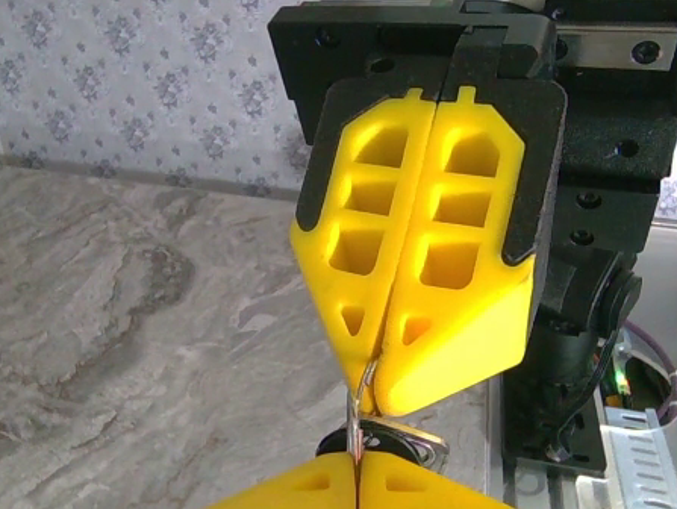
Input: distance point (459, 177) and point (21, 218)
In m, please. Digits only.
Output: 0.675
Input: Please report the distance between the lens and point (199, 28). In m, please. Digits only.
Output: 0.728
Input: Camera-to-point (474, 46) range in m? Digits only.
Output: 0.128
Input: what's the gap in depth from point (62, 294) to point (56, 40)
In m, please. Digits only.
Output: 0.217
